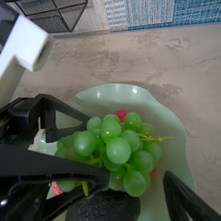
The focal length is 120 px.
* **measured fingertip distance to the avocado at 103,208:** 0.05 metres
